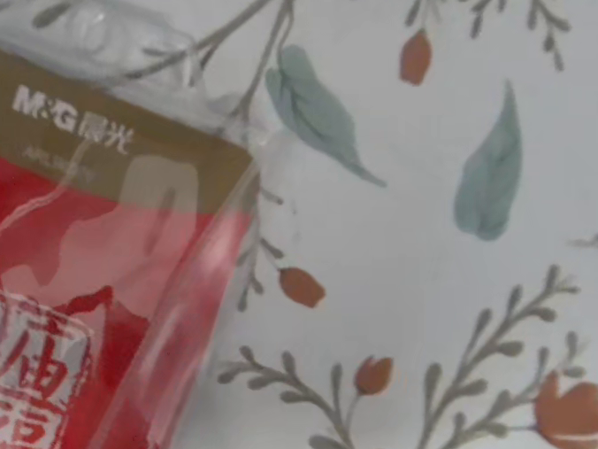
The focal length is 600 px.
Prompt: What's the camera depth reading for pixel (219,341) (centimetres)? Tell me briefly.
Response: 12.8 cm, roughly.

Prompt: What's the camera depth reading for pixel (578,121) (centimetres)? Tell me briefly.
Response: 16.0 cm, roughly.

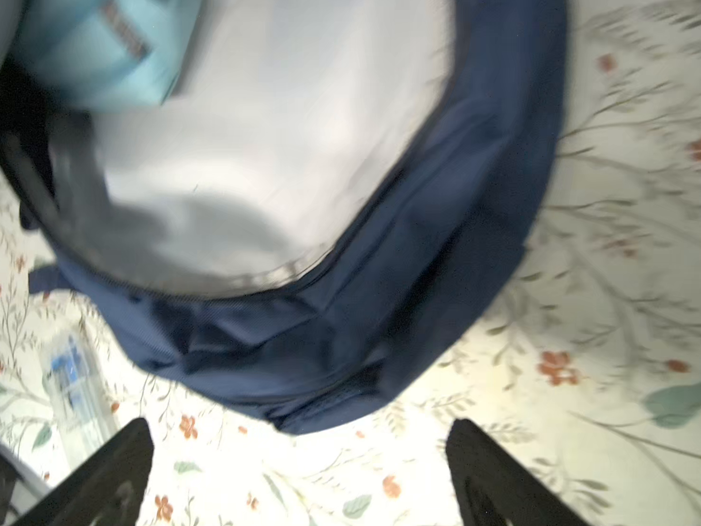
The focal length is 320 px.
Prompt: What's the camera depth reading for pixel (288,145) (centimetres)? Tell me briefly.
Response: 17.6 cm, roughly.

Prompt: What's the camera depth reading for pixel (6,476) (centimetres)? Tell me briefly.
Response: 26.5 cm, roughly.

